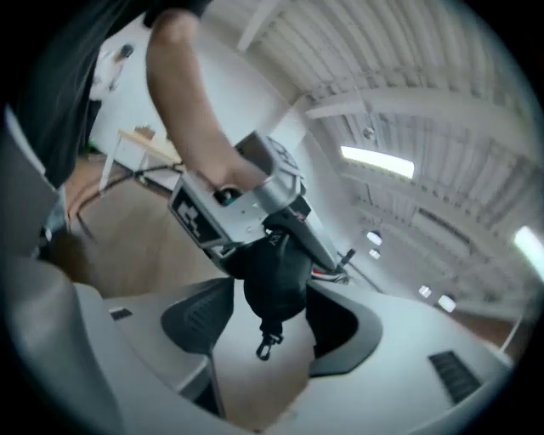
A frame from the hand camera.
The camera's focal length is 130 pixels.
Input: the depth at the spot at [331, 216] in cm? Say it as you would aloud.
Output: three hundred ninety-eight centimetres
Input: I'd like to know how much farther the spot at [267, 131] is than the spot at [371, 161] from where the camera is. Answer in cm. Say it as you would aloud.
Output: fifty-three centimetres
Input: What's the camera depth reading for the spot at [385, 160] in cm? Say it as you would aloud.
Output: one hundred twenty-eight centimetres
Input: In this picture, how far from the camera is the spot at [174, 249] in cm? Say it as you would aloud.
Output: twenty-seven centimetres
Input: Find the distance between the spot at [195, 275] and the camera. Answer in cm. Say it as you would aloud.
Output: twenty-five centimetres
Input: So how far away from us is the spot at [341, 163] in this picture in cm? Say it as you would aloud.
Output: three hundred eleven centimetres
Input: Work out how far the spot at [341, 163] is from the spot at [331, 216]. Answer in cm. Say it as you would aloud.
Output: one hundred sixty-nine centimetres
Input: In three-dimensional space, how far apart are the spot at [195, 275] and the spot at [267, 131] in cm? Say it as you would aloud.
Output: two hundred forty-four centimetres
